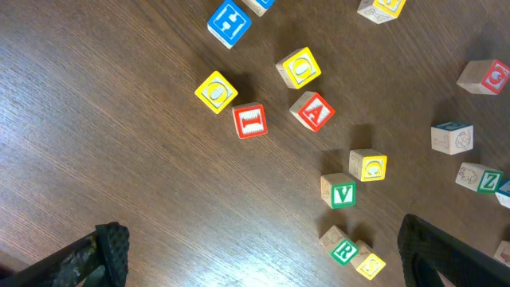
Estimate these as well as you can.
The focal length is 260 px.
Input: How much space is there between your fingertips and the yellow-faced cube near (217, 92)?
Output: Straight-line range from the fingertips to the yellow-faced cube near (217, 92): 0.178 meters.
